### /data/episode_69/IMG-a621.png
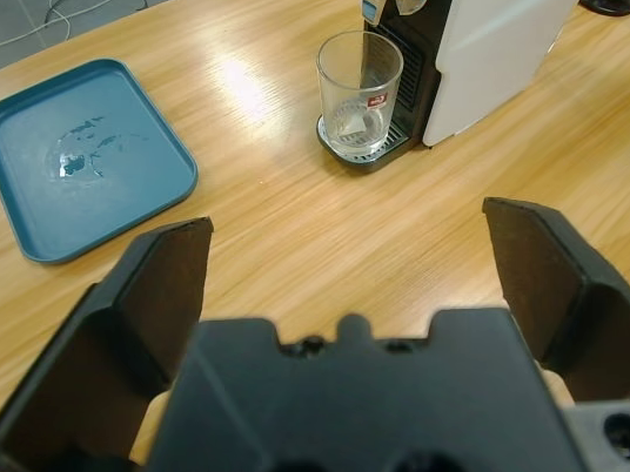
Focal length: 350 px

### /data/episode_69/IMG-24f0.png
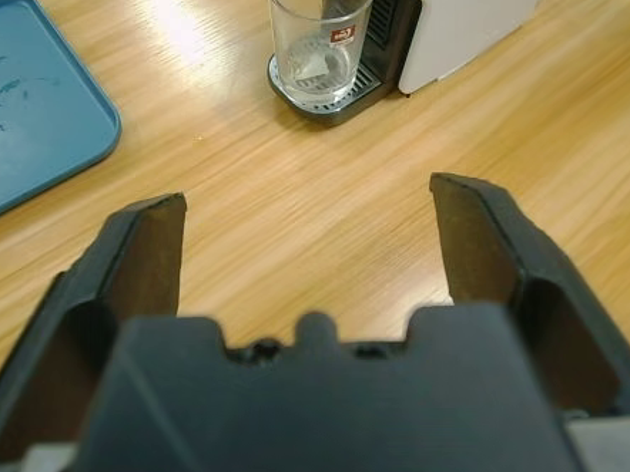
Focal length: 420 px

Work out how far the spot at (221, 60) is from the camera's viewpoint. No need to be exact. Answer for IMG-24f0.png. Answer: 0.39 metres
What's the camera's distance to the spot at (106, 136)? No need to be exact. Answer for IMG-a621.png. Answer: 0.40 metres
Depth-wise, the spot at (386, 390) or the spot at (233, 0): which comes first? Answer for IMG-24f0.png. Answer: The spot at (386, 390)
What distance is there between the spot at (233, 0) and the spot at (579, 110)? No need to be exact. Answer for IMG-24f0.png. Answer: 0.35 metres
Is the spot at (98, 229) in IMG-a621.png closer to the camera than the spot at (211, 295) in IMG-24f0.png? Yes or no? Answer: No
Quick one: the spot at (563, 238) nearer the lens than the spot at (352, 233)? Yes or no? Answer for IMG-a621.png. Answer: Yes
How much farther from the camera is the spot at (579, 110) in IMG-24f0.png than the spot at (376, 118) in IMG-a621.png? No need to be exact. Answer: 0.08 metres
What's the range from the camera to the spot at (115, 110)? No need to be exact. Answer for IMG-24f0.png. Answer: 0.35 metres
